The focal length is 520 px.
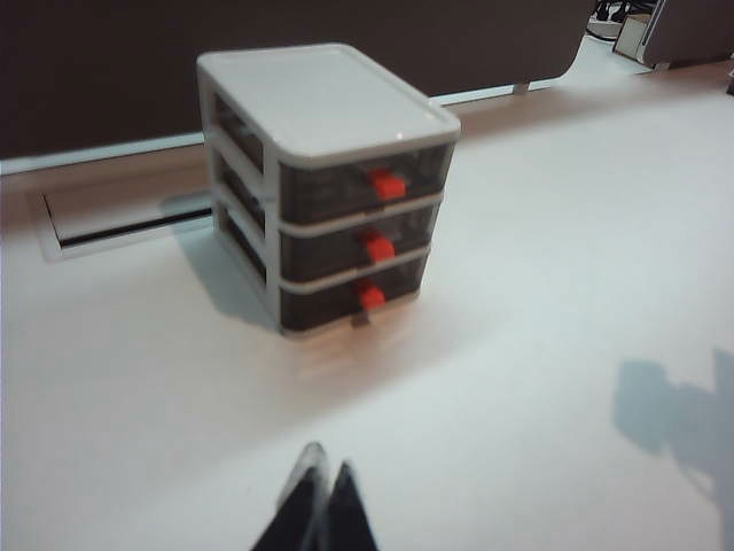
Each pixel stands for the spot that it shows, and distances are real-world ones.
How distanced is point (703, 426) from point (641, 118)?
0.608 m

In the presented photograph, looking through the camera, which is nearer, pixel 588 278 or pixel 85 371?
pixel 85 371

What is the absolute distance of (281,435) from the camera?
1.084 feet

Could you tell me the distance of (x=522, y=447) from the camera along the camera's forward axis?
0.345 m

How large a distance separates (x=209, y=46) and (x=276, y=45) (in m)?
0.072

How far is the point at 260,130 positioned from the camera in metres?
0.313

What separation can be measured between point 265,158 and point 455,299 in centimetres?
21.1

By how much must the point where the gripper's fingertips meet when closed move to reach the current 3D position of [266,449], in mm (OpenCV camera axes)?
(-59, 68, 227)

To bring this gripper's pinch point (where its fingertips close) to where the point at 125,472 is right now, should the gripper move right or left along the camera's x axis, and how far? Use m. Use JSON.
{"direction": "left", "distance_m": 0.135}

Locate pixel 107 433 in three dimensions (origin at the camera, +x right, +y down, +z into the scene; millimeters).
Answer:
(-163, 95, 318)

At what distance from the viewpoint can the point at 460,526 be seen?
0.300 metres

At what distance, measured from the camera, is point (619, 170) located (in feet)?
2.237

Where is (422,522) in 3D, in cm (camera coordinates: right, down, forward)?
(2.6, 14.1, 29.9)

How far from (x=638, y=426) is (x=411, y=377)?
6.43 inches

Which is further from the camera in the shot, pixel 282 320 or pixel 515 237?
pixel 515 237

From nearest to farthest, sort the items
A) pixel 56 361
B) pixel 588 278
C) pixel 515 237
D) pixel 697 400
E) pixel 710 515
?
pixel 710 515 < pixel 56 361 < pixel 697 400 < pixel 588 278 < pixel 515 237

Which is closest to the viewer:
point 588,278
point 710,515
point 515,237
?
point 710,515

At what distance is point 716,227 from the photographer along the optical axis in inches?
23.51

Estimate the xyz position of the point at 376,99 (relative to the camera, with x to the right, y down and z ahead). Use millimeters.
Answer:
(0, -124, 365)

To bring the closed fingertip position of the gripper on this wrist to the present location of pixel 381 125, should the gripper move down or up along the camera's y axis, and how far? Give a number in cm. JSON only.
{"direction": "up", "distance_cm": 13.5}

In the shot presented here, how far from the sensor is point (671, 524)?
31.6cm

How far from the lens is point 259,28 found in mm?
525

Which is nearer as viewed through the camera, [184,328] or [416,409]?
[416,409]

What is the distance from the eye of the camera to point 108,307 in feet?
1.299

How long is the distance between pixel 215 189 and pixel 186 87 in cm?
15.7

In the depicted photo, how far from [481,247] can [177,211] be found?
29.6 cm

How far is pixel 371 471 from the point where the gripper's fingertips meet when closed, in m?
0.239
